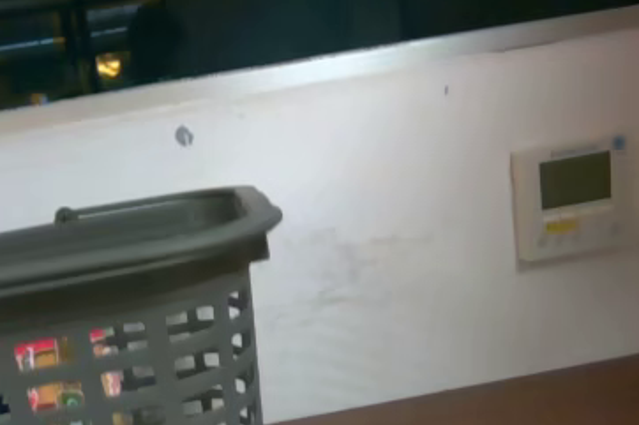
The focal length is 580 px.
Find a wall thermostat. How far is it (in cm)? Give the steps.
Location: (574, 208)
Opposite edges: (516, 208), (630, 189)
Apparent size = sqrt((630 - 516)^2 + (208 - 189)^2) = 116 px
Physical size ≈ 13.4 cm
Distance from the camera = focal length * physical size / apparent size = 580 * 13.4 / 116 = 67.0 cm
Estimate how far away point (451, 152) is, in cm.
61.1
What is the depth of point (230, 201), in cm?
49.7
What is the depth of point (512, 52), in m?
0.596
